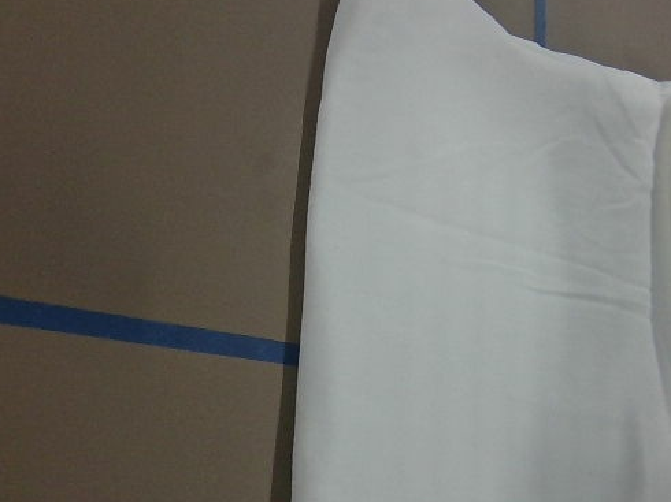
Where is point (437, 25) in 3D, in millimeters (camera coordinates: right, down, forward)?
(57, -127, 358)

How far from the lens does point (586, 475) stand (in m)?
0.344

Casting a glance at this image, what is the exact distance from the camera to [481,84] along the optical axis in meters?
0.370

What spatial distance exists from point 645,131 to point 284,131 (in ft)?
0.885

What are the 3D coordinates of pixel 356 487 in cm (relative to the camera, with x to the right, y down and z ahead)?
(0.9, 10.4, 27.9)

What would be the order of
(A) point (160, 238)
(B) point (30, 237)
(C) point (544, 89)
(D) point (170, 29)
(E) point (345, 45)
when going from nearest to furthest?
(B) point (30, 237) → (A) point (160, 238) → (D) point (170, 29) → (E) point (345, 45) → (C) point (544, 89)

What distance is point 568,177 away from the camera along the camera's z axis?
0.391m

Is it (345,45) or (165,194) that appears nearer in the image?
(165,194)

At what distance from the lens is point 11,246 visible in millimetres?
244

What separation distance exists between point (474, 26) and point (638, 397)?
0.241m

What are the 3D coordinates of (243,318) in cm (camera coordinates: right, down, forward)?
(-4.0, 2.9, 27.9)

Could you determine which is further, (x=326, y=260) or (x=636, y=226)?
(x=636, y=226)

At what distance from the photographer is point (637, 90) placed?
436mm

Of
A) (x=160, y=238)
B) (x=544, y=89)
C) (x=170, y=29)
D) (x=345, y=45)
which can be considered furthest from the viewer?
(x=544, y=89)

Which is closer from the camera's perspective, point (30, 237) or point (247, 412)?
point (30, 237)

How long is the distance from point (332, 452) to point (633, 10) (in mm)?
399

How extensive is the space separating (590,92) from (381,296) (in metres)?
0.220

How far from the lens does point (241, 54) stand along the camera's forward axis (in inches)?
12.15

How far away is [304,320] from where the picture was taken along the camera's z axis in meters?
0.288

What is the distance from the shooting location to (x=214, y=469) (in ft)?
0.850

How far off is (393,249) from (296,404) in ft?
0.296

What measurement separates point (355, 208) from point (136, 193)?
0.335ft

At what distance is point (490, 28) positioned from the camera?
0.379 meters
